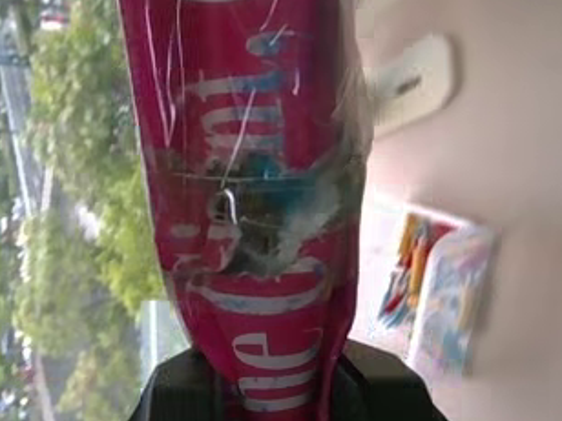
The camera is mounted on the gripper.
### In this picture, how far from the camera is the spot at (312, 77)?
Depth: 7.0 centimeters.

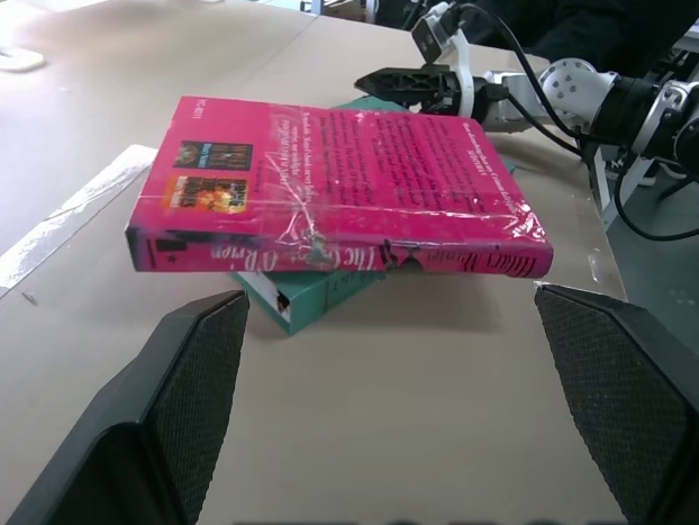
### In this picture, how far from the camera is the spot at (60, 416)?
Depth: 20.5 centimeters.

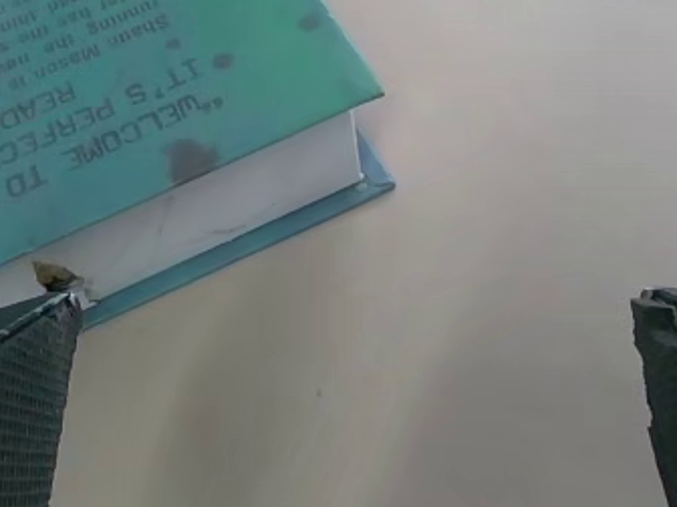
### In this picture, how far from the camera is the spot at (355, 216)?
Depth: 16.3 centimeters.

